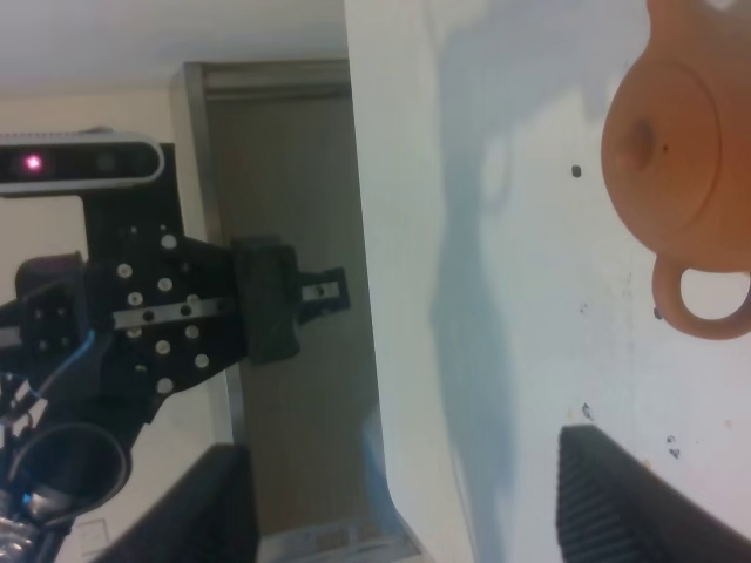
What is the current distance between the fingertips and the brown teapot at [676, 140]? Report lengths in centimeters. Looks like 17.8 cm.
